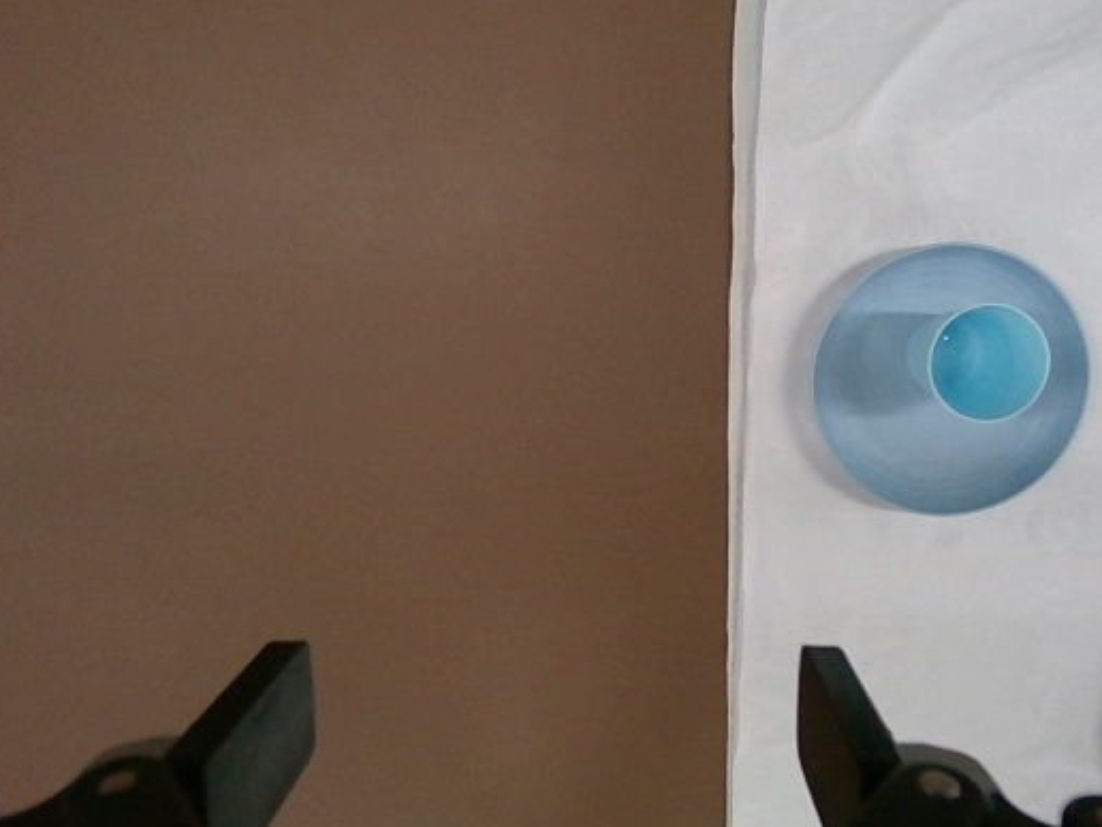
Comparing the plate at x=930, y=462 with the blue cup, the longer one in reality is the plate.
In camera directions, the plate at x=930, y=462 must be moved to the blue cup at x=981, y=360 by 1 in right, 3 in up and 1 in back.
